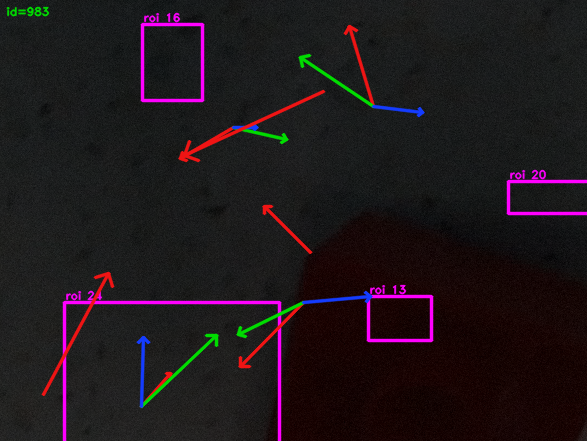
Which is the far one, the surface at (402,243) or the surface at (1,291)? Looks like the surface at (1,291).
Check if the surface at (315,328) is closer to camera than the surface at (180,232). Yes.
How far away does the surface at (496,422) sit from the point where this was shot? 8.5 cm from the camera.
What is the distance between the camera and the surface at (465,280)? Its depth is about 8.8 cm.
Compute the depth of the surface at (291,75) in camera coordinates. Around 10.6 cm.
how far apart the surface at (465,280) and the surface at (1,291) approx 7.3 cm
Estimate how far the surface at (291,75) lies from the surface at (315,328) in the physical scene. Roughly 3.2 cm.
